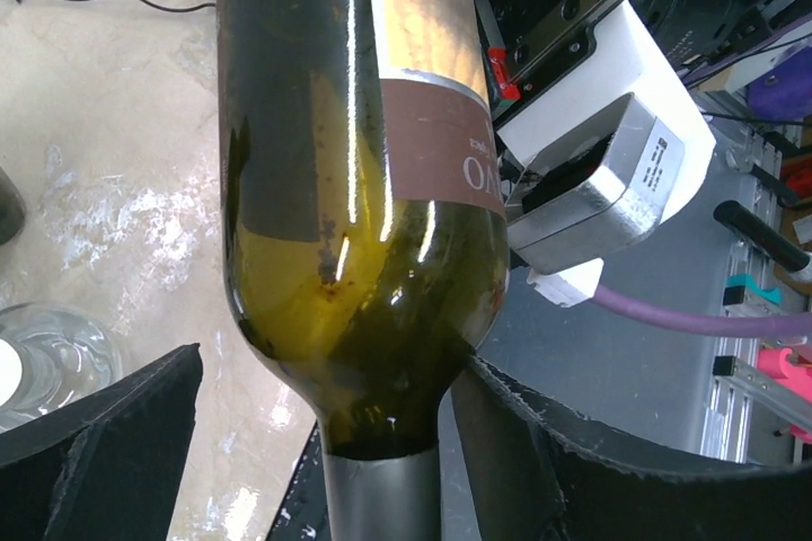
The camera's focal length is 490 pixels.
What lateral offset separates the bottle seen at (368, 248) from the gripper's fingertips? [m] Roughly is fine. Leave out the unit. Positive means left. -0.01
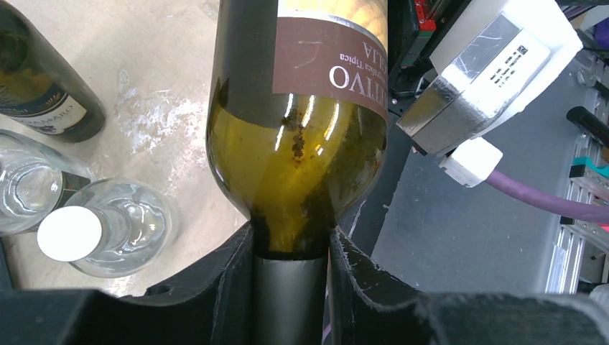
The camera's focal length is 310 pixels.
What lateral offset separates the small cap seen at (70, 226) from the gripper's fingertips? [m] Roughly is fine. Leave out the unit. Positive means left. +0.13
